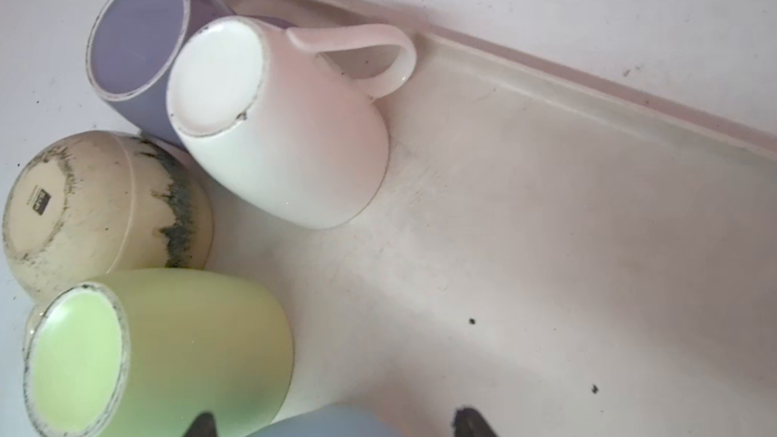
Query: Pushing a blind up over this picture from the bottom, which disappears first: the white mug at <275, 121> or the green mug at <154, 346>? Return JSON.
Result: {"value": "the green mug"}
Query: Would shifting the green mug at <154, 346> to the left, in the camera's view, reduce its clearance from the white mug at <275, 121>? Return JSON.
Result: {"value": "no"}
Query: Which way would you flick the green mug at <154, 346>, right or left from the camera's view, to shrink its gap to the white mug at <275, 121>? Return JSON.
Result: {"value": "right"}
